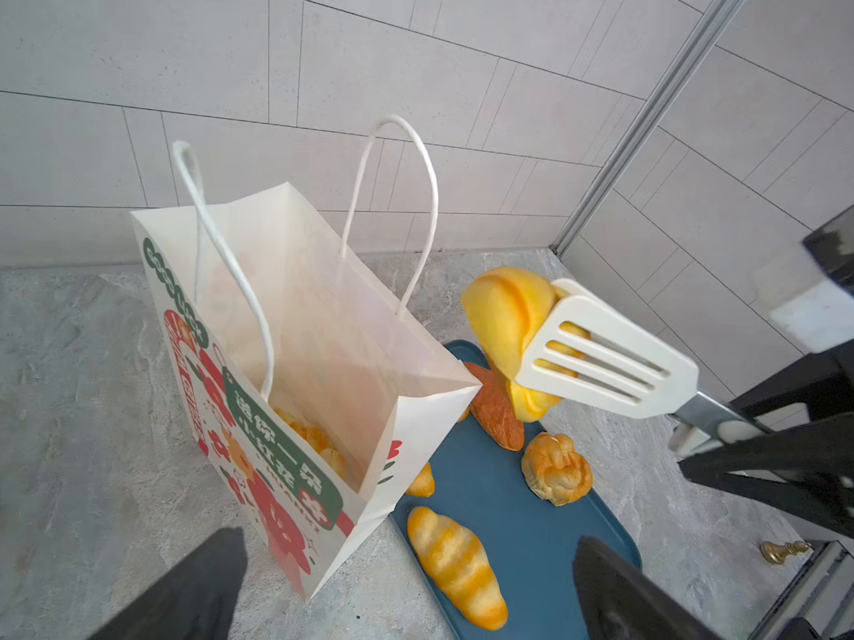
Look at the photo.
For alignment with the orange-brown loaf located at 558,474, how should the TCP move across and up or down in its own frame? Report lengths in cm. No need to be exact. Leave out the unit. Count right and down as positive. (19, 26)
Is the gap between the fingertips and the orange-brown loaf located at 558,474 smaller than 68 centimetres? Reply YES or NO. YES
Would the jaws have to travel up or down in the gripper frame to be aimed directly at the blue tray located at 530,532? down
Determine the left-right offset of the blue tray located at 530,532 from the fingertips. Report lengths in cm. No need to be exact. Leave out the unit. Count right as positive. 15
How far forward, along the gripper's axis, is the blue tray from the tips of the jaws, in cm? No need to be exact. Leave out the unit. 24
